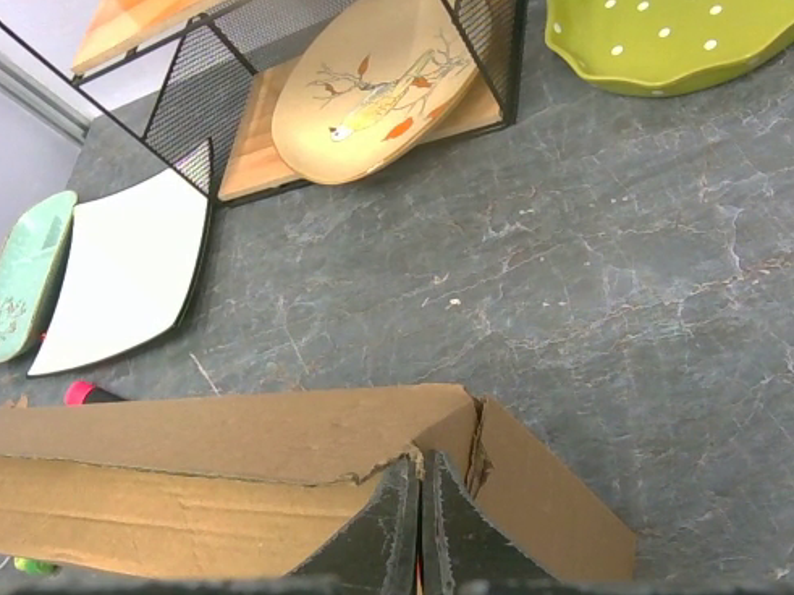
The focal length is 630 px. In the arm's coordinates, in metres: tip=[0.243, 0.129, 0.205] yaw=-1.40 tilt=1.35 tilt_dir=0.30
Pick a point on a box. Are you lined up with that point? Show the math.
Box: at (81, 487)
Spot straight below the gripper: (534, 524)
Error right in the picture ~ -0.173 m
Error up in the picture ~ 0.025 m
Picture right, in the arm's axes = (cos(yaw), sin(yaw)) = (cos(-1.40), sin(-1.40)) = (0.170, -0.985)
Picture up, in the arm's axes = (-sin(yaw), cos(yaw)) = (0.985, 0.170)
Move = error right * picture right + error up * picture up = -0.173 * (0.170, -0.985) + 0.025 * (0.985, 0.170) = (-0.005, 0.175) m
Target = tip + move = (0.243, 0.129) + (-0.005, 0.175) = (0.238, 0.304) m
Length of the move = sqrt((-0.005)**2 + 0.175**2) = 0.175 m
Lined up (within 0.02 m)? 0.175 >= 0.02, so no
